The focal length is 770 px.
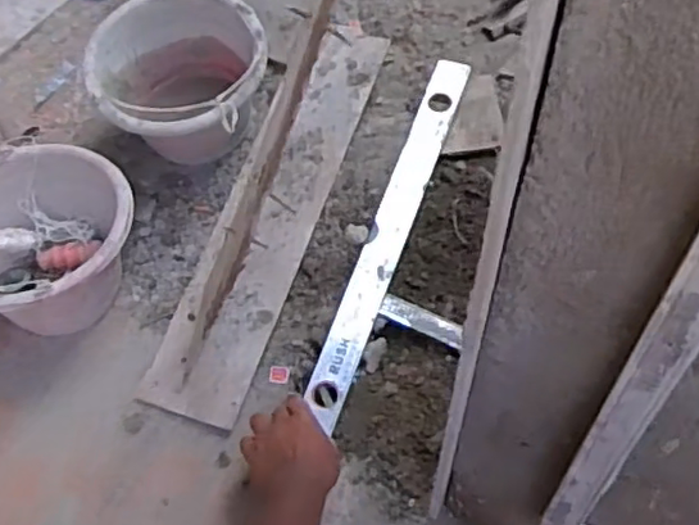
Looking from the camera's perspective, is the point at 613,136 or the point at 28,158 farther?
the point at 28,158

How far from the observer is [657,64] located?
0.36 meters

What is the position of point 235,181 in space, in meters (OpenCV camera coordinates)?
(-0.163, -0.114, 1.089)

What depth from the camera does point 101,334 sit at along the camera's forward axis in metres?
1.02

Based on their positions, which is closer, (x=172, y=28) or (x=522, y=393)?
(x=522, y=393)

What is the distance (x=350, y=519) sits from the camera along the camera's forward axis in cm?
86.1

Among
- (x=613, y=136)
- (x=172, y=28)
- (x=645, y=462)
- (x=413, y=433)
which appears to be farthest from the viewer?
(x=172, y=28)

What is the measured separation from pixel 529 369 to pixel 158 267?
64.7 cm

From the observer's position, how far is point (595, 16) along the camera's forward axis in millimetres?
355

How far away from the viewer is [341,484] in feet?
2.90

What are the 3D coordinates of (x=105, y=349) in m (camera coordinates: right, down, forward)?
(-0.327, 0.117, 1.007)

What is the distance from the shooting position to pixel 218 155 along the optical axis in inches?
43.66

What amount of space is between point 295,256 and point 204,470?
30.0 cm

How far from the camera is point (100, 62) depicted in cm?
106.0

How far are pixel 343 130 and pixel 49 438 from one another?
0.57m

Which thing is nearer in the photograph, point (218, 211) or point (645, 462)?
point (645, 462)

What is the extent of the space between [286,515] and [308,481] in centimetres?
7.5

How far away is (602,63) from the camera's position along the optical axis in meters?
0.37

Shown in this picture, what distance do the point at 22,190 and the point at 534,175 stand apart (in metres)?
0.79

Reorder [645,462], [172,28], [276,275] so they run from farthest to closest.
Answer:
[172,28] > [276,275] > [645,462]

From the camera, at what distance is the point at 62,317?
3.123 ft

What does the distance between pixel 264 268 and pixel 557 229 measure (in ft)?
1.96

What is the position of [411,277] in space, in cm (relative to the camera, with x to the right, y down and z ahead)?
(8.0, 2.1, 102.3)
